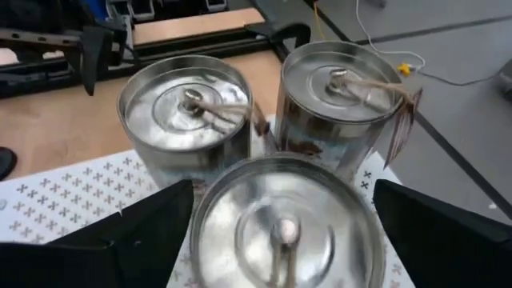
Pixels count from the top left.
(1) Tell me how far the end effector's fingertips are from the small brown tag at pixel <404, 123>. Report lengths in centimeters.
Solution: 11.0 centimeters
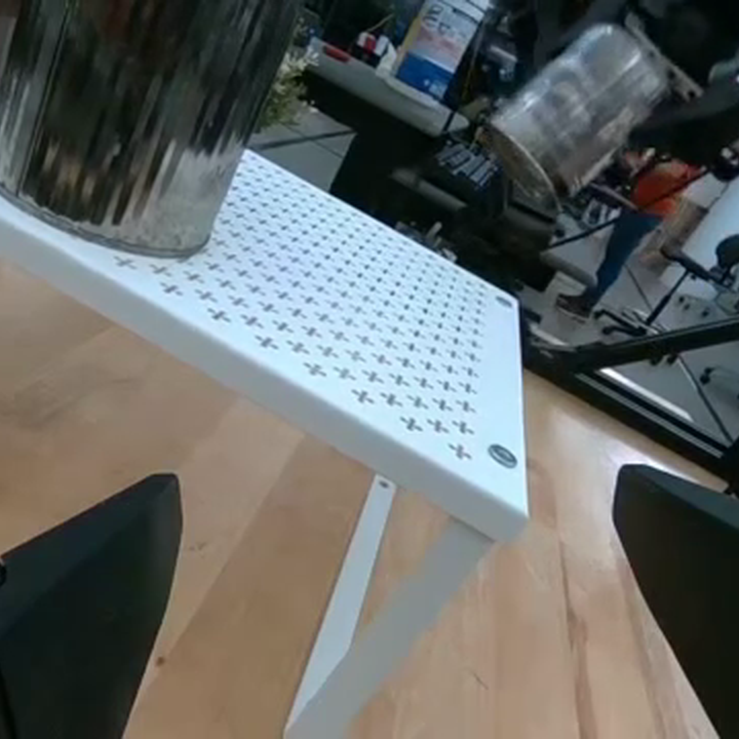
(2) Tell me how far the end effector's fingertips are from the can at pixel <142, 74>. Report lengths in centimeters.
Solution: 13.6 centimeters
